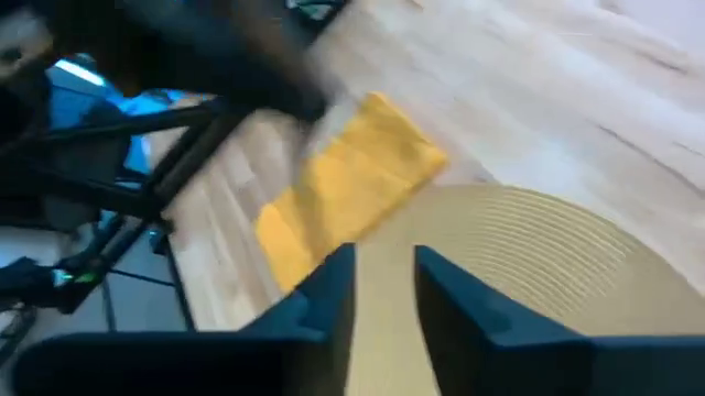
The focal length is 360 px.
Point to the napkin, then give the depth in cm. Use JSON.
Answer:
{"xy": [347, 193], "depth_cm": 39.9}

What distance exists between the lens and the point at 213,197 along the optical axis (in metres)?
0.54

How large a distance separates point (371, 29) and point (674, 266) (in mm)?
398

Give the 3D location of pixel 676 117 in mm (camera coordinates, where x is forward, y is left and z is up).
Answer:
(271, -246, 63)

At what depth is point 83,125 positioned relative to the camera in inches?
17.45

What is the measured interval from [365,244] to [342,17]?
1.070 ft

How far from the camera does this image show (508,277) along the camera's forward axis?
300 millimetres

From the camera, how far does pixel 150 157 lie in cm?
64.2

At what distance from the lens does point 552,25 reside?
1.115 feet

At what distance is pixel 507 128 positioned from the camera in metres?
0.34

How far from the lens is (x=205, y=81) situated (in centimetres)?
12.5

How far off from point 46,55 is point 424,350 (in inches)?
12.60

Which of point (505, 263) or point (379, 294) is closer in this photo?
point (505, 263)

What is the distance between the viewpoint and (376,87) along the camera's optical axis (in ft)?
1.42

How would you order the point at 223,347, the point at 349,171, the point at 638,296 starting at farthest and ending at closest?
the point at 349,171, the point at 638,296, the point at 223,347

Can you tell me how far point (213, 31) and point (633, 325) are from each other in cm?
31.3

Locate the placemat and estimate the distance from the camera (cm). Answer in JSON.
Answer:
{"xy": [529, 264], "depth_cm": 29.4}

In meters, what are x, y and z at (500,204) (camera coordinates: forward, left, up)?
(0.319, -0.131, -0.003)

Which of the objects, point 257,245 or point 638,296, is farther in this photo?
point 257,245
